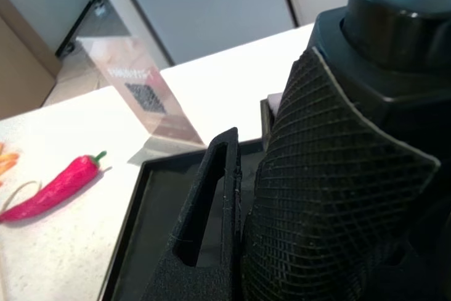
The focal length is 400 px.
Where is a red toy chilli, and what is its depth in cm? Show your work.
Pixel: (79, 174)
Endpoints: (13, 221), (105, 154)
Apparent size = √((105 - 13)² + (221 - 154)²) = 114 px
True size ≈ 14.5 cm
Depth = focal length × true size / apparent size = 400 × 14.5 / 114 = 50.9 cm
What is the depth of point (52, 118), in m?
0.688
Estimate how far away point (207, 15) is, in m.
1.845
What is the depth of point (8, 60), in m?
2.566
